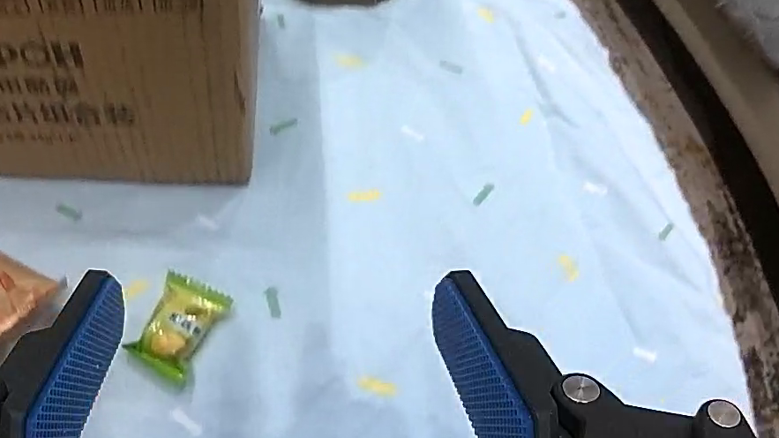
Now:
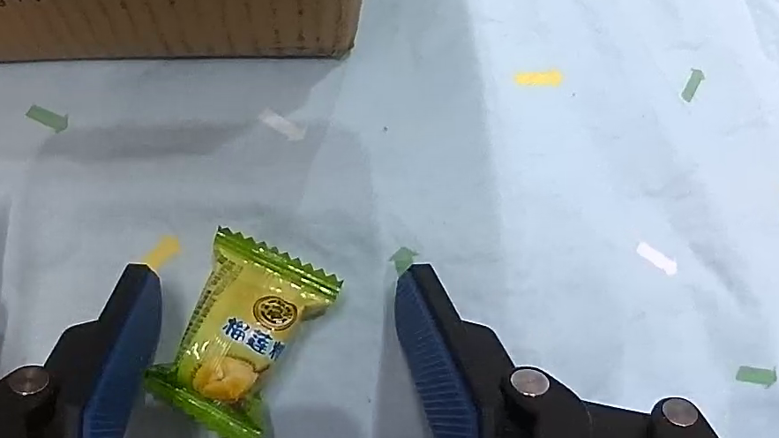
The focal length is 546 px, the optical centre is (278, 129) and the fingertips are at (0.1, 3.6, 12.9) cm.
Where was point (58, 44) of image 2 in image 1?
[79, 169]
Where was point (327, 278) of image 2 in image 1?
[226, 298]
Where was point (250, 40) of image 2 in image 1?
[191, 174]
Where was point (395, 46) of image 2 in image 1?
[276, 177]
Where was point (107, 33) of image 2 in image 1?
[110, 165]
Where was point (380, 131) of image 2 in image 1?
[263, 224]
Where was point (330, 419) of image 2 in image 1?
[226, 377]
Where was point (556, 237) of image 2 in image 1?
[366, 283]
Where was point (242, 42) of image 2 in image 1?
[186, 176]
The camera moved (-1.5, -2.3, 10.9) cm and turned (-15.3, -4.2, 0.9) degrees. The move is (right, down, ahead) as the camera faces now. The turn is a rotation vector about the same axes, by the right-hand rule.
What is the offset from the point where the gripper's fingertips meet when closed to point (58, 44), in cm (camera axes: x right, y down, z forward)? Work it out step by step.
Same point in image 1: (79, 169)
Lens distortion: large, but it mostly cancels out here
With the camera's turn undone = (79, 169) rotated by (15.3, 4.2, -0.9) degrees = (120, 25)
Parallax in x = 120 - 58 = 62 px
Pixels from centre = 120 - 278 = -158 px
Depth = (focal length · move right - pixels from centre · move ahead) / parallax = (546 · (-1.5) - (-158) · 10.9) / 62 = (-819 - (-1722.2)) / 62 = 903.2 / 62 = 14.6 cm
Right of the camera ≈ -6.2 cm
Down from the camera ≈ -2.4 cm
From the fingertips = (right, down, depth) - fingertips = (-6.2, -2.4, 14.6) - (0.1, 3.6, 12.9) = (-6.3, -6.0, 1.7) cm
If I closed now, would that point be between the fingertips? no
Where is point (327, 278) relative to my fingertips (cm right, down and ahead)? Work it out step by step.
Same point in image 1: (226, 298)
Lens distortion: small
With the camera's turn undone = (226, 298) rotated by (15.3, 4.2, -0.9) degrees = (269, 147)
Parallax in y = 147 - 278 = -131 px
Pixels from centre = 147 - 129 = 18 px
Depth = (focal length · move down - pixels from centre · move ahead) / parallax = (546 · (-2.3) - 18 · 10.9) / (-131) = (-1255.8 - 196.2) / (-131) = -1452 / (-131) = 11.1 cm
Right of the camera = (x - centre x) · depth / focal length = (327 - 278) · 11.1 / 546 = 1.0 cm
Down from the camera = (y - centre y) · depth / focal length = (278 - 129) · 11.1 / 546 = 3.0 cm
From the fingertips = (right, down, depth) - fingertips = (1.0, 3.0, 11.1) - (0.1, 3.6, 12.9) = (0.9, -0.6, -1.8) cm
If I closed now, would that point be between the fingertips? yes
